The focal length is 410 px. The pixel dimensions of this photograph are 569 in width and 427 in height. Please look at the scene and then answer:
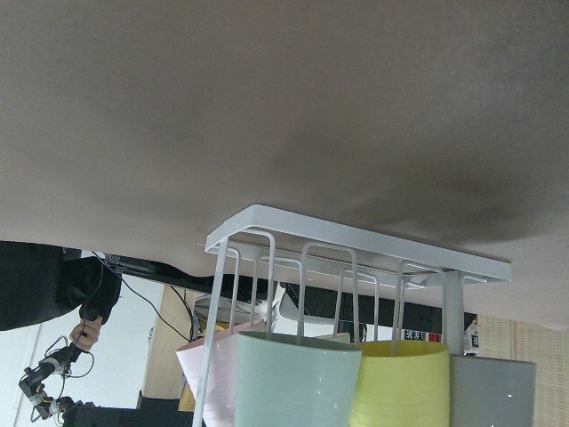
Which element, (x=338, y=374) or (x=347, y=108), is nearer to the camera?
(x=347, y=108)

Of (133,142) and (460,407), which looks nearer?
(133,142)

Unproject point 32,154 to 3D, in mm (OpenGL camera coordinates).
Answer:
(-134, 33, -218)

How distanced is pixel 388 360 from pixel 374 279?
0.536 feet

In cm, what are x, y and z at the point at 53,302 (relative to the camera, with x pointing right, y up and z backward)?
(-81.3, -30.2, -145.1)

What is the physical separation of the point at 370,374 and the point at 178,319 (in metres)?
1.006

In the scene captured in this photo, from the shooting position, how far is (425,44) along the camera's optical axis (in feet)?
0.339

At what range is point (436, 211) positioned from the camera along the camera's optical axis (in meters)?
0.230

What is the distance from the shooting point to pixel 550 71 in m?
0.107

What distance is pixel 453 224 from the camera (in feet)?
0.821

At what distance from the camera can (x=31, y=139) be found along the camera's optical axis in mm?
198

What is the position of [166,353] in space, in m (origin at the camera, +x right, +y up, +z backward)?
(-0.329, -0.383, -1.151)

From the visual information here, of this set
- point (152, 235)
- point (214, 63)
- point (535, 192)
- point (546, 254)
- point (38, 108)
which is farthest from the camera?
point (152, 235)

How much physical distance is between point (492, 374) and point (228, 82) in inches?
9.87

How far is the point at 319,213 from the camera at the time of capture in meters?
0.262

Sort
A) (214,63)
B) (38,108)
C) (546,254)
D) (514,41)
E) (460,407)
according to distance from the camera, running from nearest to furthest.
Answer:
(514,41) → (214,63) → (38,108) → (460,407) → (546,254)

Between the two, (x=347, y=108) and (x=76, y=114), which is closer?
(x=347, y=108)

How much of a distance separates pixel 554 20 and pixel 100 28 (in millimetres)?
113

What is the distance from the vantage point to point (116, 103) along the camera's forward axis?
15.3 cm

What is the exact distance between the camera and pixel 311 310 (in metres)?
0.703

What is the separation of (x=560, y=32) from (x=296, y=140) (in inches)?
3.66

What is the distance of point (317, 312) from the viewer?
27.84 inches

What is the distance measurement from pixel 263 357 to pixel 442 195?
0.407 feet
